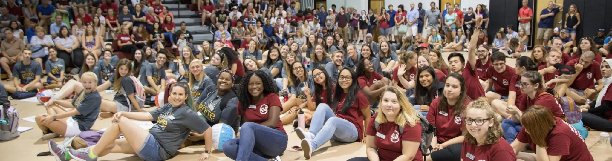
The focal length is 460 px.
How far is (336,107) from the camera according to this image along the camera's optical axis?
15.9 ft

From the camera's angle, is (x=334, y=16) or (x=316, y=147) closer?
(x=316, y=147)

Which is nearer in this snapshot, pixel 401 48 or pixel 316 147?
pixel 316 147

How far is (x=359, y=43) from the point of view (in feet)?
57.3

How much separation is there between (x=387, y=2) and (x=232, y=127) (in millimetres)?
14083

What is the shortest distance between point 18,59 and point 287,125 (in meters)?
7.39

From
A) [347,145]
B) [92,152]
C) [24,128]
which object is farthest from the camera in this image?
[24,128]

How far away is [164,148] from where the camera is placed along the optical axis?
14.1 feet

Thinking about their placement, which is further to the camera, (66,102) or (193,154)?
(66,102)

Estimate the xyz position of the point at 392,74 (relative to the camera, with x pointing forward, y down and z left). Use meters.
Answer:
(7.49, -0.10, -1.39)

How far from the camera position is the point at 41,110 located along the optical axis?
723 cm

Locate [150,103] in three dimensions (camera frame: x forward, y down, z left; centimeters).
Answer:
(734, 37, 246)

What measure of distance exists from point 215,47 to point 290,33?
5697 millimetres

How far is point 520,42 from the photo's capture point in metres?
13.4

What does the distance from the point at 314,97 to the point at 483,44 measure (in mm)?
2584

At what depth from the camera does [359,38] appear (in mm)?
17203

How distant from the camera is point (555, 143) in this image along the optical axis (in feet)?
10.1

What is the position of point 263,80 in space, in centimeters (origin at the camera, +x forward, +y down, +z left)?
(423, 0, 39)

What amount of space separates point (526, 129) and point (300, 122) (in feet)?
8.14

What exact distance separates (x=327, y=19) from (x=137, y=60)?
32.8 feet

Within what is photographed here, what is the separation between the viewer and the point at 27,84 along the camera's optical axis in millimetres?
8477

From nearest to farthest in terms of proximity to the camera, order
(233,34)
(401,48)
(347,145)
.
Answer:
(347,145), (401,48), (233,34)

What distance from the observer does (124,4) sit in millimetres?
12656
